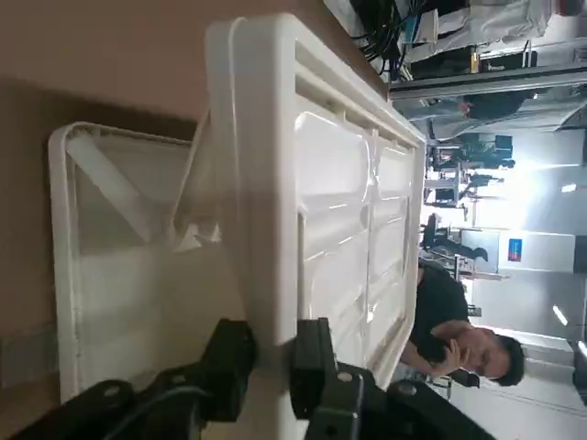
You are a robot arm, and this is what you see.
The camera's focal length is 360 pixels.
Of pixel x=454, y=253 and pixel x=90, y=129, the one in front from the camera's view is pixel x=90, y=129.
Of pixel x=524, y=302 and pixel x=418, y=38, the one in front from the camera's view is pixel x=418, y=38.
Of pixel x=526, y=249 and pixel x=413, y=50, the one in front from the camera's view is pixel x=413, y=50.
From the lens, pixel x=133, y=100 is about 0.27 metres away.
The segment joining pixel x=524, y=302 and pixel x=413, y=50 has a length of 4.31 metres.
